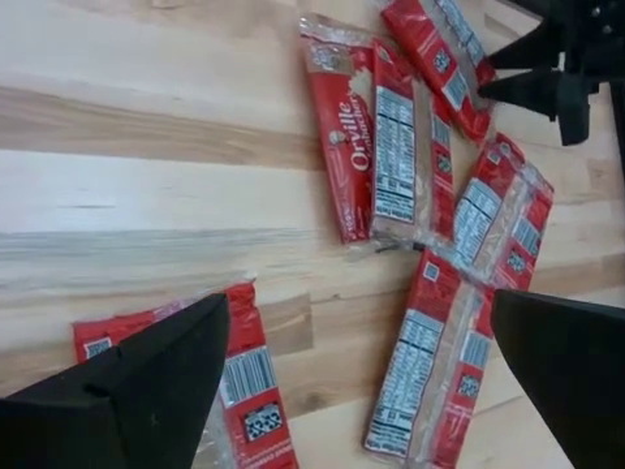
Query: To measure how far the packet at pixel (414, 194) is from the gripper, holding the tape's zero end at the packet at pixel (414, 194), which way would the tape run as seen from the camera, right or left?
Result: Left
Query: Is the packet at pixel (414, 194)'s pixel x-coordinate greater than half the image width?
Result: Yes
